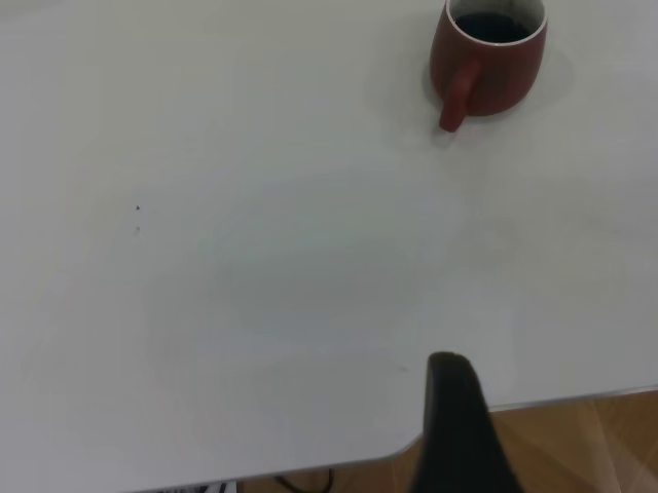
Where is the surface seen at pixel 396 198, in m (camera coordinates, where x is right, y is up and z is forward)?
(0.051, 0.047, 0.538)

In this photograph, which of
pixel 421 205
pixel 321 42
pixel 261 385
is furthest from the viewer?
pixel 321 42

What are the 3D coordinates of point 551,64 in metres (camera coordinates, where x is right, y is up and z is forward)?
(0.199, 0.176, 0.588)

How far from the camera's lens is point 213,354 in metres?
0.489

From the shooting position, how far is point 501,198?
53.1 centimetres

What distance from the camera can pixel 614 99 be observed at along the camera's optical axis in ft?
1.858

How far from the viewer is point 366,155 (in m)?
0.559

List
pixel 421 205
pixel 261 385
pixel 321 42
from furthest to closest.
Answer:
pixel 321 42 → pixel 421 205 → pixel 261 385

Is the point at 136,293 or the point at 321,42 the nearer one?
the point at 136,293

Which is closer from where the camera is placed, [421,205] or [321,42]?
[421,205]

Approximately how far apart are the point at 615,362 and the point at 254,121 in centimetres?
36.4

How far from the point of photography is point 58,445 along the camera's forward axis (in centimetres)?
46.7

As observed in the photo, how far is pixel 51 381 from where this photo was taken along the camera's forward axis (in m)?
0.489

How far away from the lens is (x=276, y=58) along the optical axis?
24.13 inches

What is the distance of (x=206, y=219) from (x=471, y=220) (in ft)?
0.737

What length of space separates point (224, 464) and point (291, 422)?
5.5cm

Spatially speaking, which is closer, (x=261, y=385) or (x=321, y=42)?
(x=261, y=385)

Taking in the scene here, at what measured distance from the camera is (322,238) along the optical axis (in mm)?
526

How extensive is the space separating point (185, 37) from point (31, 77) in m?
0.154

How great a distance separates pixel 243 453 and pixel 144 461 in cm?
7.1

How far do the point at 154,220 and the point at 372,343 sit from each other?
21.7cm

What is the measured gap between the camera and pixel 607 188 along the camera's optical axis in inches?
20.80

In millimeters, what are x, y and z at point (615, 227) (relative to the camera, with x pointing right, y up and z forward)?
(225, 21, 512)
